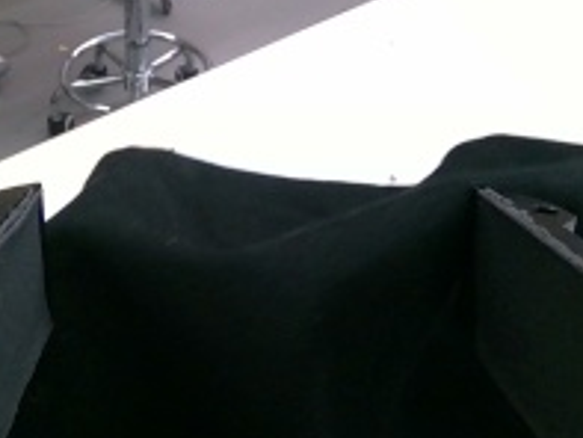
| camera proximity the spot at pixel (528, 347) vs the spot at pixel (13, 152) | the spot at pixel (528, 347) |
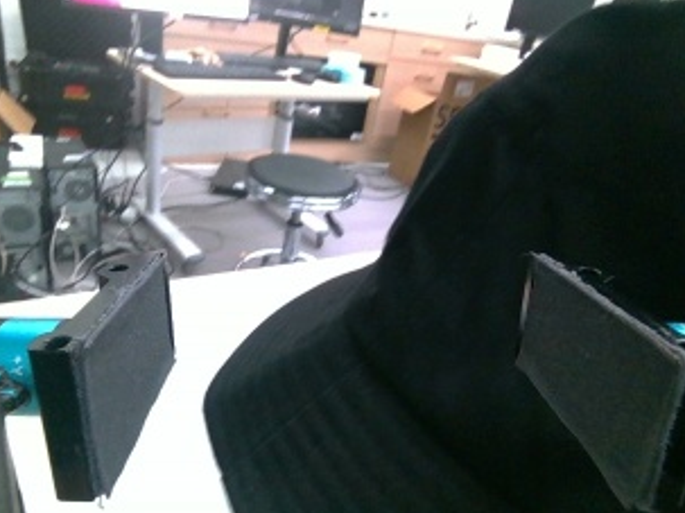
| camera proximity the spot at pixel (326, 132) vs the spot at pixel (84, 120) | the spot at pixel (84, 120) |
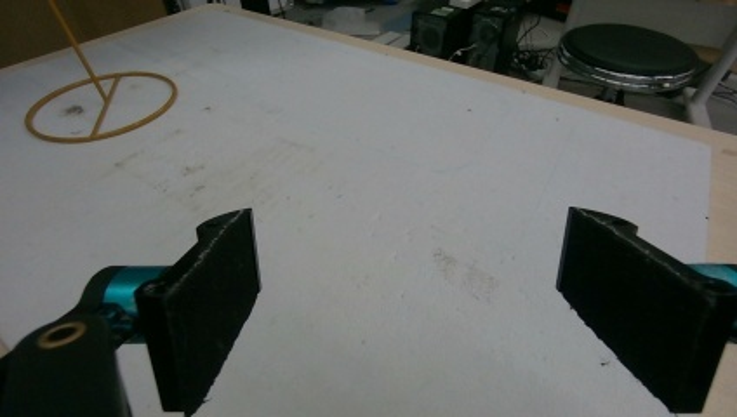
| camera proximity the spot at pixel (718, 125) vs the spot at pixel (704, 160) | the spot at pixel (704, 160) |
